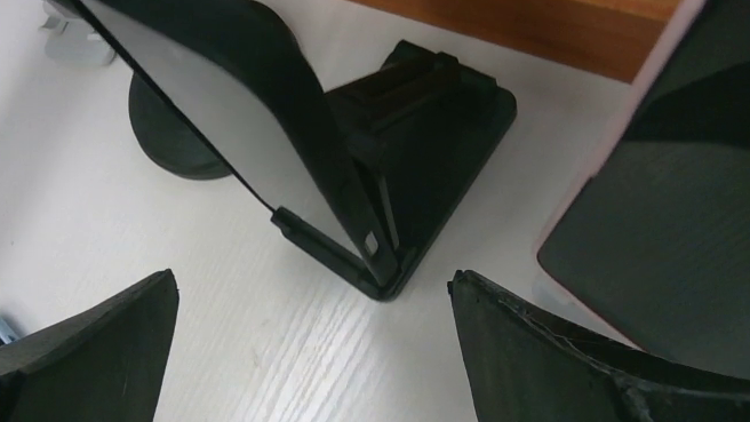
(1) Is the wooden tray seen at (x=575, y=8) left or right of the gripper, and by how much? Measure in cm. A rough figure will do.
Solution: Looks like 10 cm right.
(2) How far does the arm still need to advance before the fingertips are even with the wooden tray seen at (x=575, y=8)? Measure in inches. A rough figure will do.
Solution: About 4 in along the axis.
